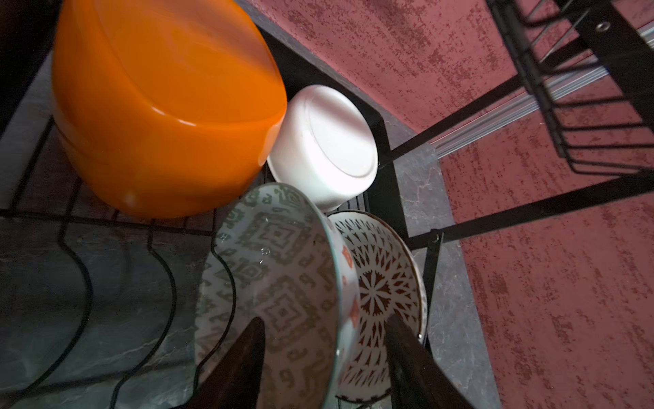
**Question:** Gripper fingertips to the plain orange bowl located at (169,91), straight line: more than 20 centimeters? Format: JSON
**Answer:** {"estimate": false}

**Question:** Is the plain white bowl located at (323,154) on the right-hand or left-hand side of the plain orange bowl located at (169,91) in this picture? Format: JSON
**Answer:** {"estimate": "right"}

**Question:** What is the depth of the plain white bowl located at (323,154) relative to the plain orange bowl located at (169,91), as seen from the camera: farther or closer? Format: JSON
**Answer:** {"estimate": "farther"}

